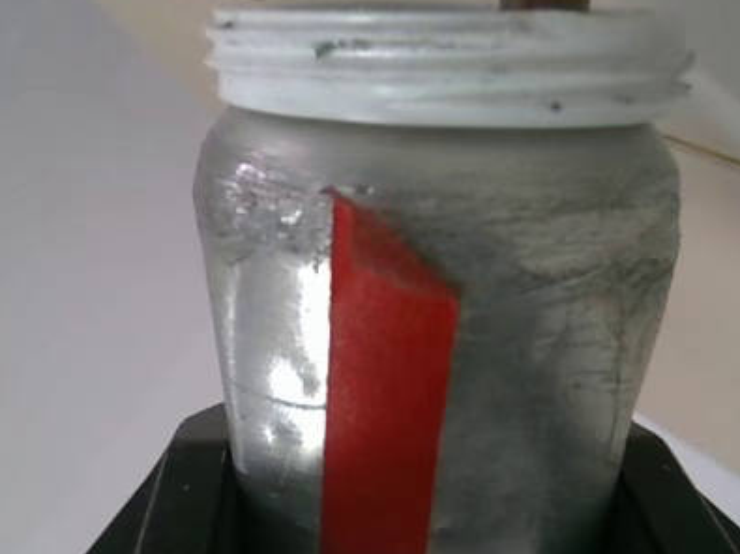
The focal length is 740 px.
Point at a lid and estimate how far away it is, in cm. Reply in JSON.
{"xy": [386, 64], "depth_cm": 5.4}
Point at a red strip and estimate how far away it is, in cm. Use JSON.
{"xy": [394, 317], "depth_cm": 5.8}
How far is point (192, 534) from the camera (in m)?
0.068
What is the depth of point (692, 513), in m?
0.071
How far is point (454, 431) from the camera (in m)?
0.062
